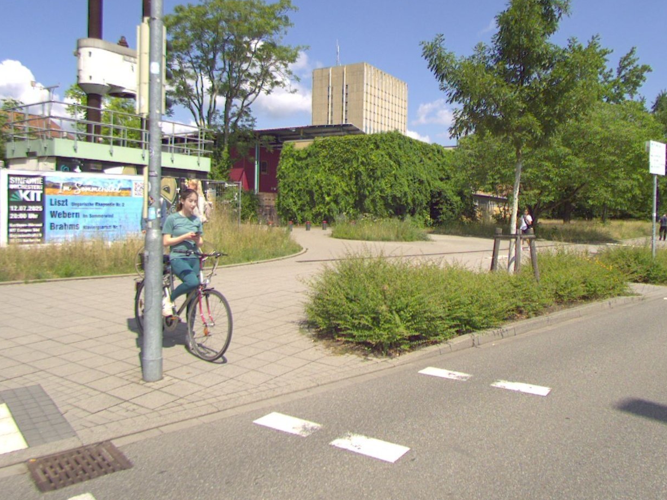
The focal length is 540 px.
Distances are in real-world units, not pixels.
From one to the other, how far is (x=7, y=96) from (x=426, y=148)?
24874 mm

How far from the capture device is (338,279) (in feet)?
22.6

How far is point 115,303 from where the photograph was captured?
26.0 ft

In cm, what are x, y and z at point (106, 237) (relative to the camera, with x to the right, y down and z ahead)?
(-468, -25, 1124)

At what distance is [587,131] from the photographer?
82.6 feet

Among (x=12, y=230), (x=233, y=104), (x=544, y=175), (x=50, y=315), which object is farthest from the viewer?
(x=233, y=104)

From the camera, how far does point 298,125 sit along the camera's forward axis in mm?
51361

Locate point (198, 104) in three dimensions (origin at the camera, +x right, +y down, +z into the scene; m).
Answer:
(-10.49, -10.91, 41.66)

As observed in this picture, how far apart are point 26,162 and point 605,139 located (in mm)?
25160

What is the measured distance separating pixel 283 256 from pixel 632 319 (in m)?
8.33

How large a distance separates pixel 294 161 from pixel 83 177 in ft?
78.9

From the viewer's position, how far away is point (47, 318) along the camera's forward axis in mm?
6930

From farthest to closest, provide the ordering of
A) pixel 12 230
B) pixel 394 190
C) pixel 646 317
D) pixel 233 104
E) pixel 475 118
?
pixel 233 104 → pixel 394 190 → pixel 12 230 → pixel 475 118 → pixel 646 317

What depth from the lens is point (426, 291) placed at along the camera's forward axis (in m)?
6.28

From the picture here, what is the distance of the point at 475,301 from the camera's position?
696 centimetres

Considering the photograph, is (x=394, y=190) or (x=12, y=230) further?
(x=394, y=190)

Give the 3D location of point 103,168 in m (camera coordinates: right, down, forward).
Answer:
(-5.86, -2.02, 13.81)

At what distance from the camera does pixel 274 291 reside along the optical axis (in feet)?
30.6

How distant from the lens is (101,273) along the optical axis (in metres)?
10.1

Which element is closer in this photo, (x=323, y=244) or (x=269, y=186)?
(x=323, y=244)

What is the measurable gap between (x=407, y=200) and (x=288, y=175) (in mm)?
8368

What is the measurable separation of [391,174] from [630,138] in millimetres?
12927

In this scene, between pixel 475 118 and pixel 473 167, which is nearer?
pixel 475 118
